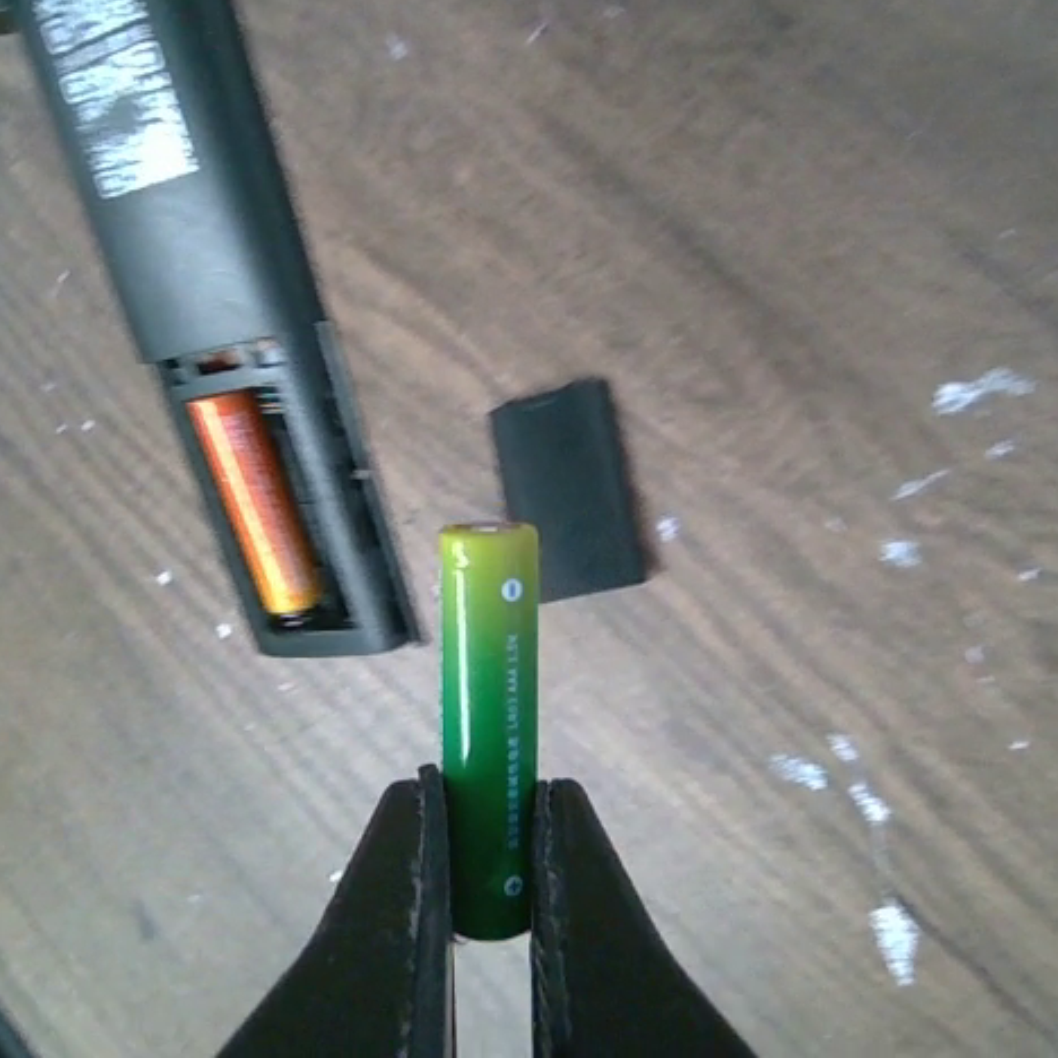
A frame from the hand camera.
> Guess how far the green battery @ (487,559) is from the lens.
It's 0.09 meters away.
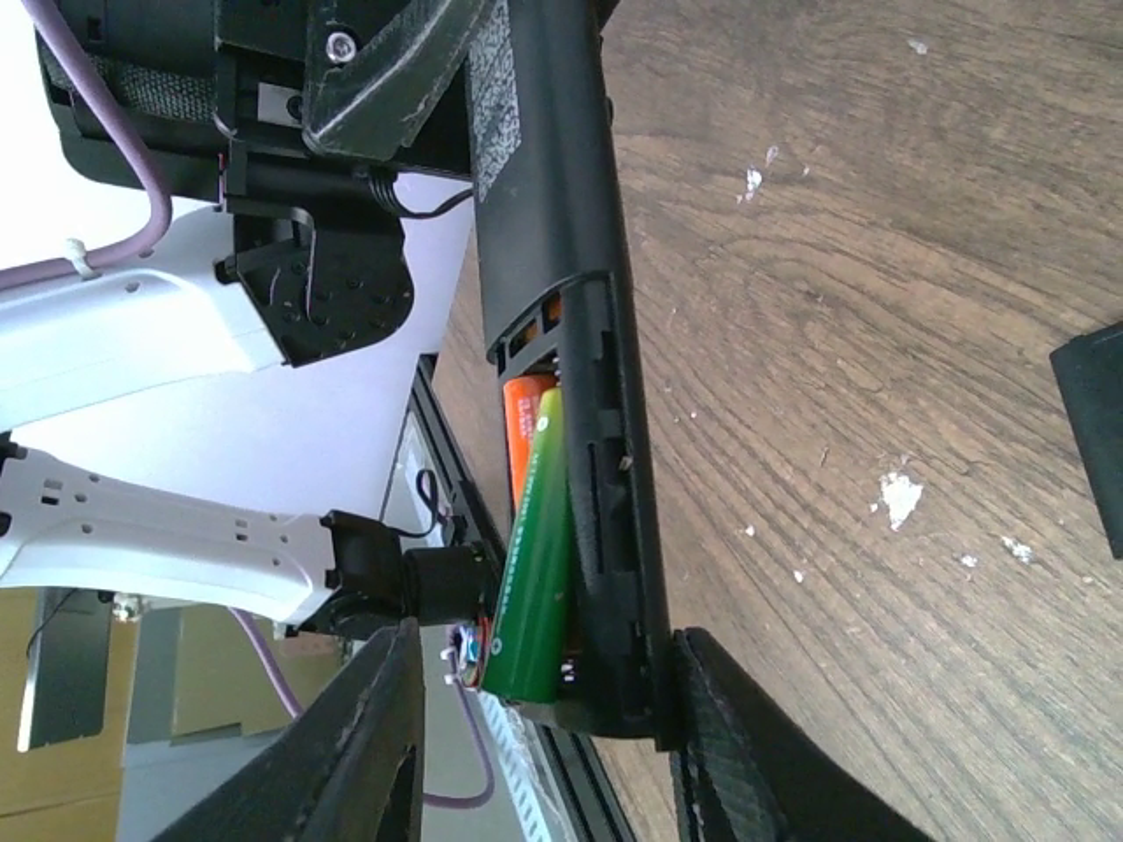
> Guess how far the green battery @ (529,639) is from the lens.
It's 0.09 meters away.
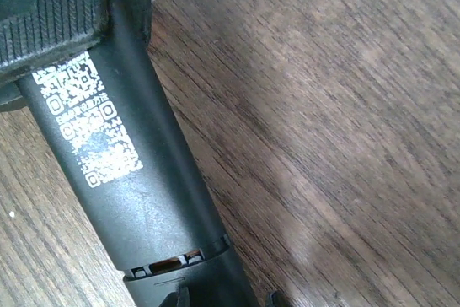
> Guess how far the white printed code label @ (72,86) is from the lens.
It's 0.08 meters away.
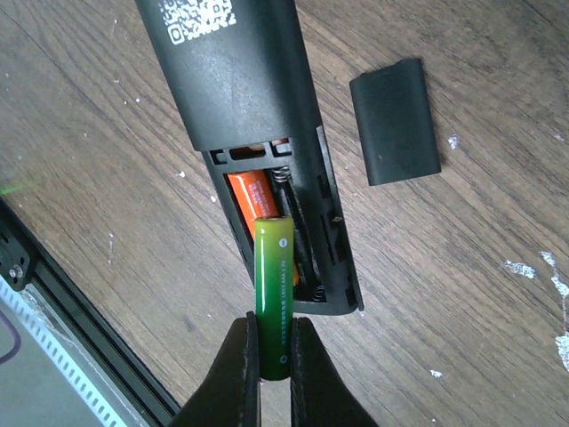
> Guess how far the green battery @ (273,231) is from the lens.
It's 0.09 meters away.
